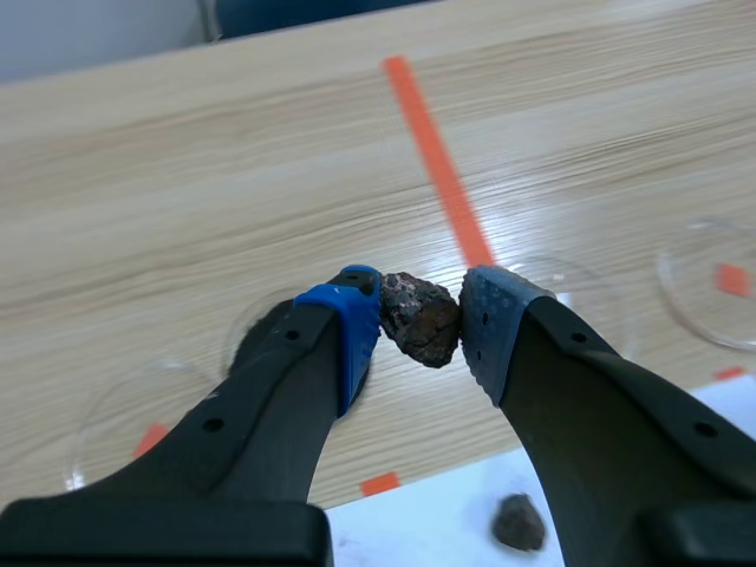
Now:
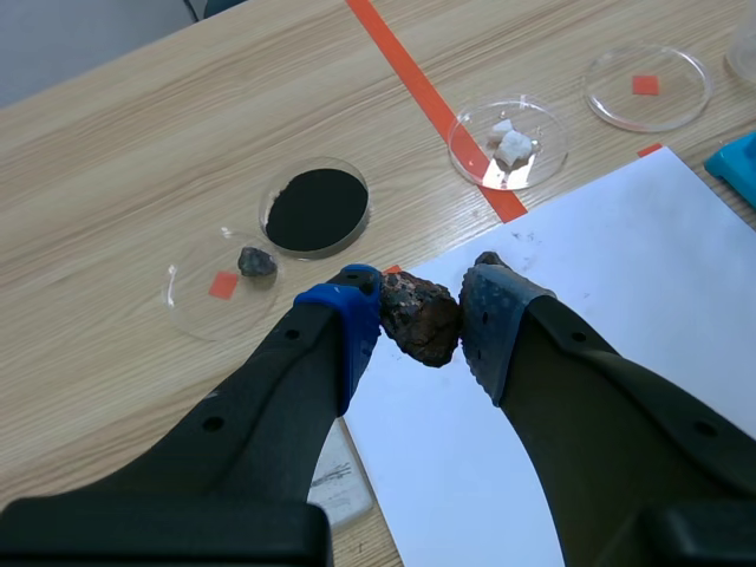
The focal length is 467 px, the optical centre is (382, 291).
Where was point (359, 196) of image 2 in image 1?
hidden
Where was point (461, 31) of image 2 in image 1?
[517, 145]
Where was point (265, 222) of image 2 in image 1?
[229, 362]
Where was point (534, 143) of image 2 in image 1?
hidden
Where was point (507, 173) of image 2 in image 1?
hidden
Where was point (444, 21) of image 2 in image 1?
[499, 127]
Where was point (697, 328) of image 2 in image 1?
out of view
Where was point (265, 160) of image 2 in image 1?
[245, 265]
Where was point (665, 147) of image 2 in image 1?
[749, 375]
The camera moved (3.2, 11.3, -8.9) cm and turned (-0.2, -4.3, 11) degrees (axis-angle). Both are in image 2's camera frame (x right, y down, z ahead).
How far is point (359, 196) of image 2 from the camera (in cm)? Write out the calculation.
Same point in image 1: hidden, so can't triangulate
Depth ~ 37.0 cm
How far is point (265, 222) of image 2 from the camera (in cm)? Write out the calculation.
Same point in image 1: (229, 362)
Lens distortion: small
Without the rotation = (229, 362) rotated by (0.2, 4.3, -11) degrees = (283, 383)
Shift in y = 383 - 222 = 161 px
Pixels from centre = 383 - 291 = 92 px
Depth = (focal length * move down - pixels from centre * move ahead) / shift = (467 * 11.3 - 92 * (-8.9)) / 161 = (5277.1 - (-818.8)) / 161 = 6095.9 / 161 = 37.9 cm
